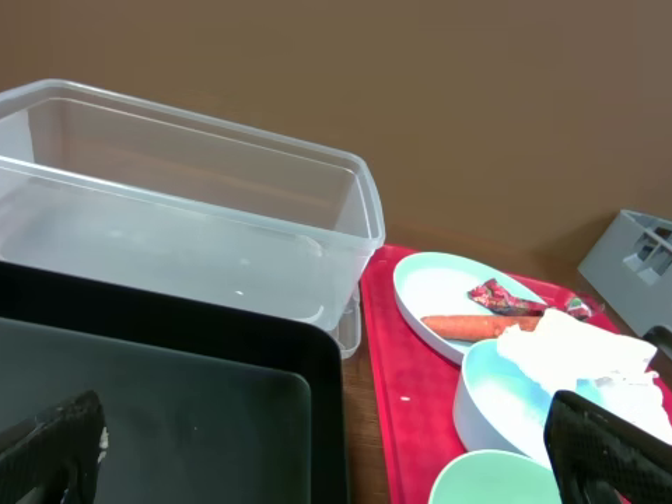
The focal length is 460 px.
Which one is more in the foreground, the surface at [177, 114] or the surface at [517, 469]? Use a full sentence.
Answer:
Of the surface at [177, 114] and the surface at [517, 469], the one in front from the camera's view is the surface at [517, 469].
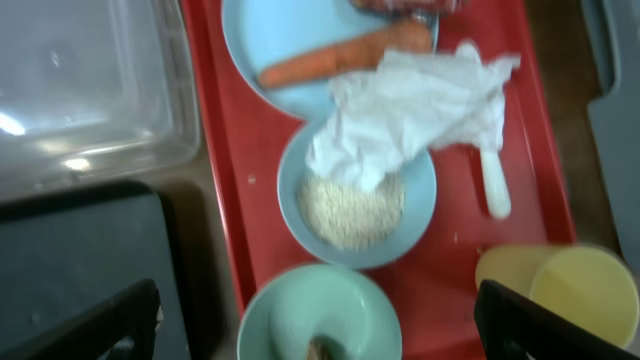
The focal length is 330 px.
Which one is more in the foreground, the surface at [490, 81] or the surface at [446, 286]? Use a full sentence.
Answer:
Of the surface at [490, 81] and the surface at [446, 286], the one in front from the camera's view is the surface at [490, 81].
